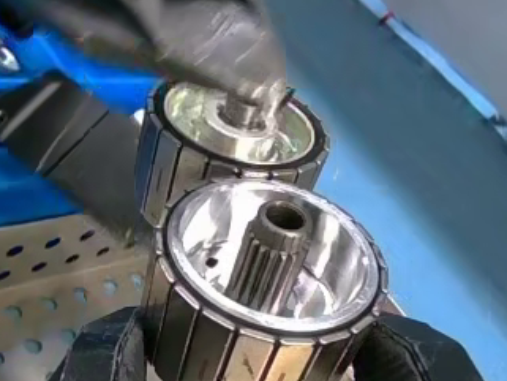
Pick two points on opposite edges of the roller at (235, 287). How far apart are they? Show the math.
Physical size ~ 3.2 cm
Edges: (154, 240), (352, 356)
Apparent size = sqrt((352 - 154)**2 + (356 - 240)**2) = 229 px
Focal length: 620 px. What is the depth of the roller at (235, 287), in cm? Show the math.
Depth = focal length * physical size / apparent size = 620 * 3.2 / 229 = 8.7 cm
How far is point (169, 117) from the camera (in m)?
0.11
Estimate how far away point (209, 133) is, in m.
0.11
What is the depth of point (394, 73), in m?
0.55
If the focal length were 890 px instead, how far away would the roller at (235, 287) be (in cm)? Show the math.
Depth = focal length * physical size / apparent size = 890 * 3.2 / 229 = 12.4 cm
